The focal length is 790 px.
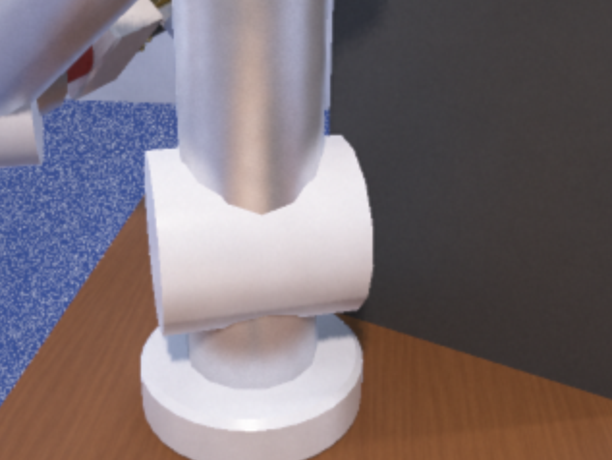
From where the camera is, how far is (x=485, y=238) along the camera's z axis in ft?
1.662

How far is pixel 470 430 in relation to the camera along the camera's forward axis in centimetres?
48.4

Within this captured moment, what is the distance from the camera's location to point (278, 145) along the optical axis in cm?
39.1

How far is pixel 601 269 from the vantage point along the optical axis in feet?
1.568

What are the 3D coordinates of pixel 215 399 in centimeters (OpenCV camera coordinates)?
(-5.1, 9.3, 45.0)

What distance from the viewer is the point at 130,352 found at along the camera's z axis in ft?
1.782

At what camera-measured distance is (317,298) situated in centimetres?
43.0

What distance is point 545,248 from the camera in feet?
1.606

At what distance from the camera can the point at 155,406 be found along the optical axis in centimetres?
45.9

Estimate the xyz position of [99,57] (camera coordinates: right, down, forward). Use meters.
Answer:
(-0.162, -0.135, 0.605)

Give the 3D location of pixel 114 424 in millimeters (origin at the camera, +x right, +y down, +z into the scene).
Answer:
(-114, 114, 482)

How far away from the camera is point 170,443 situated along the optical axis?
0.459 m
